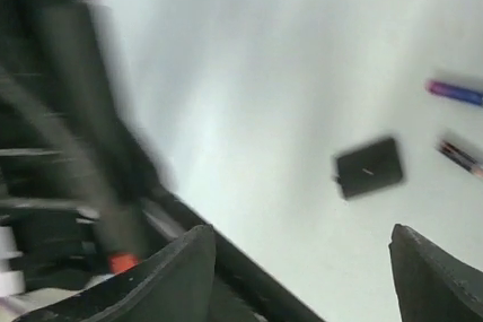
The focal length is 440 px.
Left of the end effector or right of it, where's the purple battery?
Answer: right
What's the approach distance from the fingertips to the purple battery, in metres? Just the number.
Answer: 0.153
